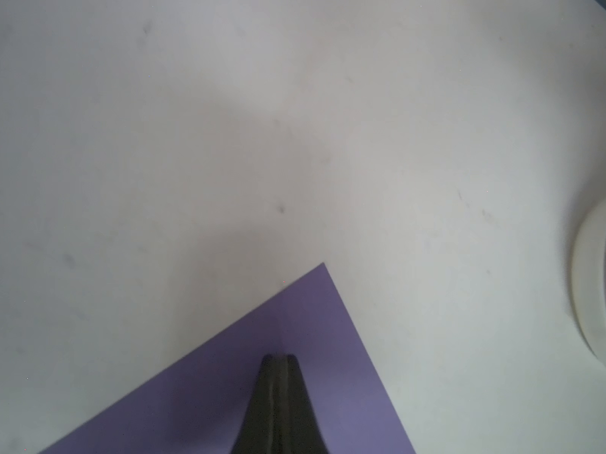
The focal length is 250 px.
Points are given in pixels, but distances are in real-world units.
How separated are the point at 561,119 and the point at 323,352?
0.198m

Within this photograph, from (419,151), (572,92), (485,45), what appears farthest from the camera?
(572,92)

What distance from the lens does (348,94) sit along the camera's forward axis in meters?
0.118

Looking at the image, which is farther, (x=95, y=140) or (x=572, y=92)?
(x=572, y=92)

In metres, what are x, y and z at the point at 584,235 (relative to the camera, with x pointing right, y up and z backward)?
(0.165, -0.004, -0.163)

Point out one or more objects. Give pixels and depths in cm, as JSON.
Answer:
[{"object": "paper", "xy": [342, 377], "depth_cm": 10.9}]

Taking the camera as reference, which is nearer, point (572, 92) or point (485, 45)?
point (485, 45)

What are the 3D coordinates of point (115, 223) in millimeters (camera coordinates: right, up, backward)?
(-64, 1, -83)

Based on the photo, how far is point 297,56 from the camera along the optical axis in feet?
0.360

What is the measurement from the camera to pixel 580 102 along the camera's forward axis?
178 millimetres

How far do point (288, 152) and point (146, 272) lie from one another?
6.8cm

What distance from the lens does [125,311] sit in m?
0.082

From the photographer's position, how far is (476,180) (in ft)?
0.464

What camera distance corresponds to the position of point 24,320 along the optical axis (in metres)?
0.073

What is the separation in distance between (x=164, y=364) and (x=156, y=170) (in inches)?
2.54

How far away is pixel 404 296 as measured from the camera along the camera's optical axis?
0.400 feet

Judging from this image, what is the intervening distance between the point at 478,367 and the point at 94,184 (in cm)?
18.4

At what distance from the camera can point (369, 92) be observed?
0.399ft
